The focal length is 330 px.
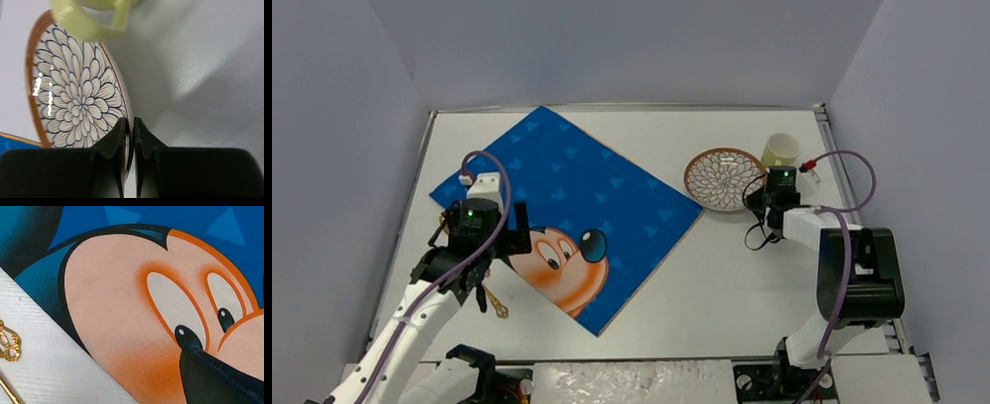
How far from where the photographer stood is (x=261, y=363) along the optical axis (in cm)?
29.6

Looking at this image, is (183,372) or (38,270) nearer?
(183,372)

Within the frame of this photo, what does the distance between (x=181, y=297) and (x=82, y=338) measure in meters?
0.092

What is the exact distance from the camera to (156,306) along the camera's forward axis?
0.951 feet

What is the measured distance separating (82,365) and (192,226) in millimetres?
152

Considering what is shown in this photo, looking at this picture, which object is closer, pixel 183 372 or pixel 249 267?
pixel 183 372

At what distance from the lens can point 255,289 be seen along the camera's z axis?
0.974ft

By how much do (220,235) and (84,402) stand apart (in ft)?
0.608

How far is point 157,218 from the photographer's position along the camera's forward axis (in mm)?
292

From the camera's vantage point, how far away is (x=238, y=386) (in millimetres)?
98

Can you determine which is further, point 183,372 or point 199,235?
point 199,235

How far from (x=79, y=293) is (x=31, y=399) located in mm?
101

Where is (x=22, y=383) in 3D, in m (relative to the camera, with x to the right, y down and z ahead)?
(-0.095, 0.069, 0.278)

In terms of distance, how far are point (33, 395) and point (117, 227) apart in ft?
0.535

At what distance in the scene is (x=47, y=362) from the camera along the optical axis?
11.06 inches

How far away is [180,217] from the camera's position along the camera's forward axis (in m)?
0.293

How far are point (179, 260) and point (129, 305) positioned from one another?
0.190 feet

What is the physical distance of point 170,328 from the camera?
29.0 centimetres

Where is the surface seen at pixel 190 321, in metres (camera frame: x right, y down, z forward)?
(0.050, 0.014, 0.292)

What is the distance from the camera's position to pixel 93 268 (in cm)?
28.6

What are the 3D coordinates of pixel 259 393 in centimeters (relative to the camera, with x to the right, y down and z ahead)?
(3.4, 2.4, 9.3)
